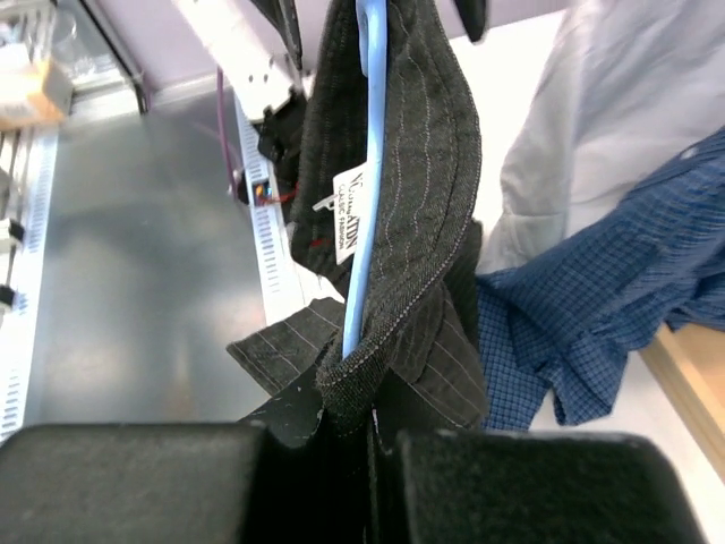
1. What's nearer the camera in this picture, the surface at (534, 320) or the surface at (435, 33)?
Closer: the surface at (435, 33)
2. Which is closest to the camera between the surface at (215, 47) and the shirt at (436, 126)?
Pretty sure it's the shirt at (436, 126).
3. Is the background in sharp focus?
No, parts of the background look blurry.
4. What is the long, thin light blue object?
a plastic hanger
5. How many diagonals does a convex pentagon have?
A convex pentagon has five diagonals.
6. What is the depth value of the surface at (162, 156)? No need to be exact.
Maybe 30 inches.
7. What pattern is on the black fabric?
Striped
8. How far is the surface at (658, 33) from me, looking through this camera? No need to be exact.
The surface at (658, 33) sits about 15 inches away.
